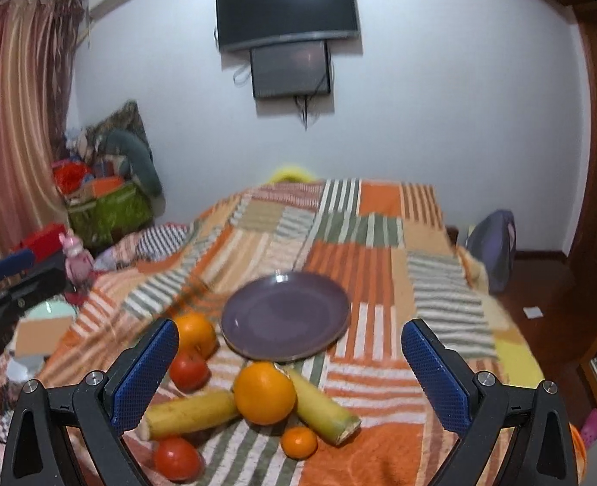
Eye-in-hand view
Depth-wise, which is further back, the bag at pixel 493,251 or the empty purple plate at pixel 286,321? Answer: bag
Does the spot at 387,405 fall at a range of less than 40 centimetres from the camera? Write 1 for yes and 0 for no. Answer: 1
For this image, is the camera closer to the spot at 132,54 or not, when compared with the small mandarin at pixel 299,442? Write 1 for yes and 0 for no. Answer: 0
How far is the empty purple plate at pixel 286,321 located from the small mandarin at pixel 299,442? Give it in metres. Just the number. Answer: 0.200
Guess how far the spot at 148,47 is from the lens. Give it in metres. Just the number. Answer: 1.151
